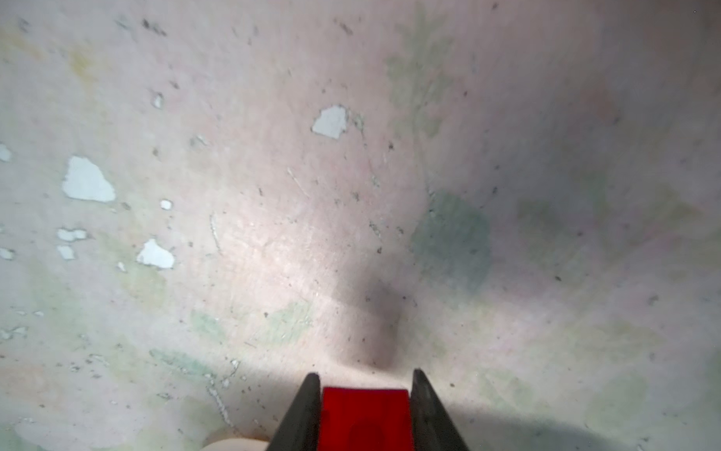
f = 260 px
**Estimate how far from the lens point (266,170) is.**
roughly 9.9 centimeters

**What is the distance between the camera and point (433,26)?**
roughly 8.1 centimeters

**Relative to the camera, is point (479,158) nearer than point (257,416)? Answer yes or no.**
yes

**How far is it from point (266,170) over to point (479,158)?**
roughly 7.7 centimeters

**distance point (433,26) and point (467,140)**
roughly 3.4 centimeters

